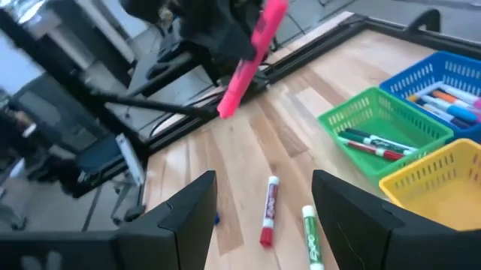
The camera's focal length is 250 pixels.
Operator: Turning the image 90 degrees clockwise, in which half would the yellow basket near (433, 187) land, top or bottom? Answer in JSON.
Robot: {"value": "bottom"}
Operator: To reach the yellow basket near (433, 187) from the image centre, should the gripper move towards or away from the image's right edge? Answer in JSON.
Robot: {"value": "towards"}
